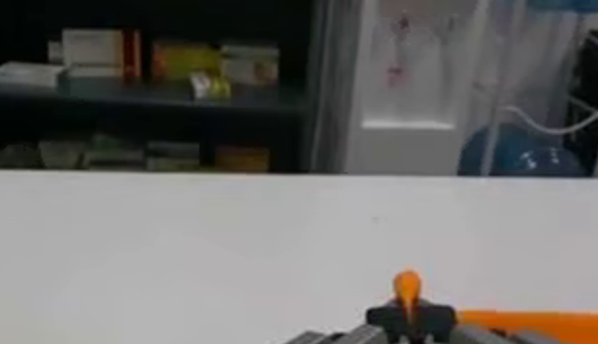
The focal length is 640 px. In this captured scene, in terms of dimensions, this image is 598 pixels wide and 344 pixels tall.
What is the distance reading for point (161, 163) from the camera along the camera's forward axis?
5.783 ft

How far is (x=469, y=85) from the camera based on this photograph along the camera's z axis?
4.972 feet

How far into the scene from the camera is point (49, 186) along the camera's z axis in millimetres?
458

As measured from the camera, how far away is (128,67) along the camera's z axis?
1.66 meters

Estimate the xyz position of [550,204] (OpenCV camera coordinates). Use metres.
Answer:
(0.198, 0.026, 0.486)

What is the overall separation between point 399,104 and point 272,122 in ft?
1.45

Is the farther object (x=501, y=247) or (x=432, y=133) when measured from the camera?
(x=432, y=133)

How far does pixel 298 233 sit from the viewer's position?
42.5cm

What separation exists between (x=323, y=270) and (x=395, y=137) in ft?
3.86

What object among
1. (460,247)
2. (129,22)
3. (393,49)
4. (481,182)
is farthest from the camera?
(129,22)

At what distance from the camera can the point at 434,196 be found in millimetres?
486

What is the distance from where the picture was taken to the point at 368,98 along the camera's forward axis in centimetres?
150.1

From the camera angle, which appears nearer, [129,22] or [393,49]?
[393,49]

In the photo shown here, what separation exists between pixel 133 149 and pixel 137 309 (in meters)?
1.46

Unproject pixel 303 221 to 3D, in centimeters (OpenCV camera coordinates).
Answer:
(0.5, 3.4, 44.1)

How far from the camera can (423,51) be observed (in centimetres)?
146.7

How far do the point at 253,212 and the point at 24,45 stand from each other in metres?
1.47

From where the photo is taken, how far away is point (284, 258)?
39.9cm

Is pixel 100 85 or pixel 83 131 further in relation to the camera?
pixel 83 131

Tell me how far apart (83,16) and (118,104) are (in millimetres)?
341

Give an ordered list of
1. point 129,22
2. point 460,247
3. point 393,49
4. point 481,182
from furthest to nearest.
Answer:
point 129,22 → point 393,49 → point 481,182 → point 460,247

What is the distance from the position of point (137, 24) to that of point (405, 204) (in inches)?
55.26

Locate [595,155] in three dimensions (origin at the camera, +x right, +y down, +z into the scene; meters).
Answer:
(0.831, -0.046, 1.714)
